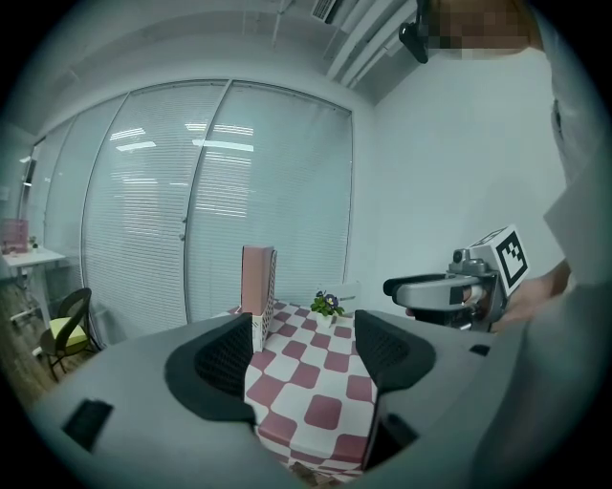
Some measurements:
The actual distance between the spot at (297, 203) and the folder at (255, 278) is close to 65 cm.
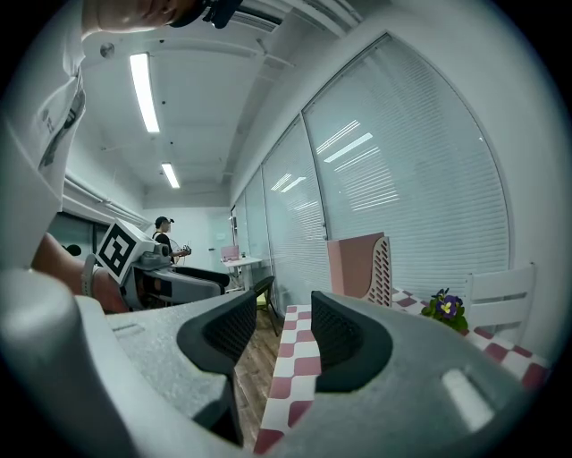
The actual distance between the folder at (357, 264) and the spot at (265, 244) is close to 182 cm.
